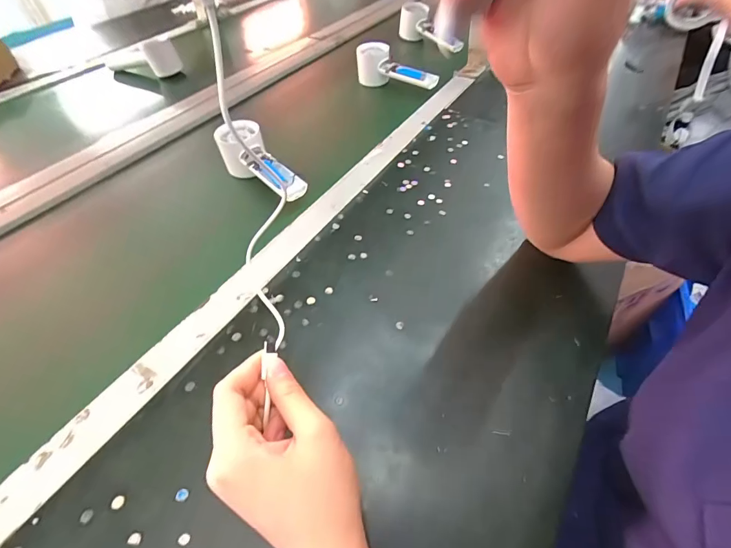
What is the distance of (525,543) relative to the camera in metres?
0.25

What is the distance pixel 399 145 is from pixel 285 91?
0.30m

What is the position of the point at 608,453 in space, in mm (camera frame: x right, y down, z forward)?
(256, 188, 386)

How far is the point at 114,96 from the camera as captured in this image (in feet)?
2.56

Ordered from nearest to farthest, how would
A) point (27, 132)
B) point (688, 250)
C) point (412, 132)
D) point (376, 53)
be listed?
point (688, 250) < point (412, 132) < point (376, 53) < point (27, 132)

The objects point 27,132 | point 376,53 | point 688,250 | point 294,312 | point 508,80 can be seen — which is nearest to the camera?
point 508,80

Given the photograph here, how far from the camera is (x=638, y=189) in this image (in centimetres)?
25.9

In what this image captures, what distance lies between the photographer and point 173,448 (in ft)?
0.94

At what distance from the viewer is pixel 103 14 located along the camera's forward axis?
1175 mm

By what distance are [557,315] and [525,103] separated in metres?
0.26

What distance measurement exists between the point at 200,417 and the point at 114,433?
2.50 inches

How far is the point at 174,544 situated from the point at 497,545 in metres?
0.21

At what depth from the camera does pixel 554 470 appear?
276mm

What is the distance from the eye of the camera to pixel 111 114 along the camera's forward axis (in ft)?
2.60

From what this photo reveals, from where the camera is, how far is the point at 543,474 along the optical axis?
0.905 feet

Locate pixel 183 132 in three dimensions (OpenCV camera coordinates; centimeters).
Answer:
(-28.9, -22.6, 59.7)

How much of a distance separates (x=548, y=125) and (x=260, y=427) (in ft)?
0.82

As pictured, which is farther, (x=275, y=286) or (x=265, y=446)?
(x=275, y=286)

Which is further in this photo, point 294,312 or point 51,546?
point 294,312

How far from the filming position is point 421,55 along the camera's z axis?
0.86 metres

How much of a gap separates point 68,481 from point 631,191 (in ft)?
1.49

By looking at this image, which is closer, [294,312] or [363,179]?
[294,312]

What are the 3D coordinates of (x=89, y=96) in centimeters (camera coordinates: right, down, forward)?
(-56.1, -36.2, 76.8)
